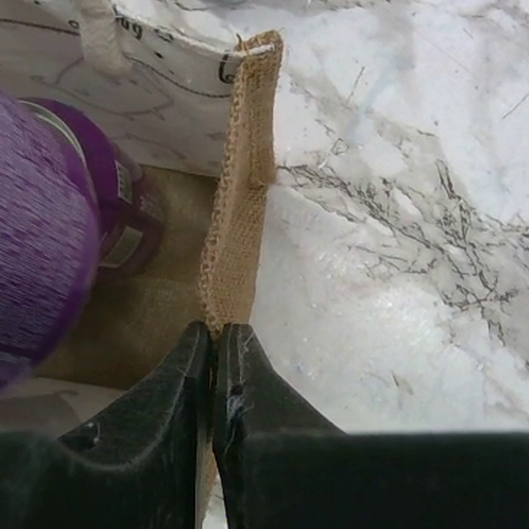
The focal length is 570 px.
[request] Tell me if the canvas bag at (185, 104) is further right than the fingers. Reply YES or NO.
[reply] NO.
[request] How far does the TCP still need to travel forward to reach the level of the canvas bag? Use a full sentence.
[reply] The forward distance from the fingertips along the gripper's pointing direction to the canvas bag is 7.5 cm.
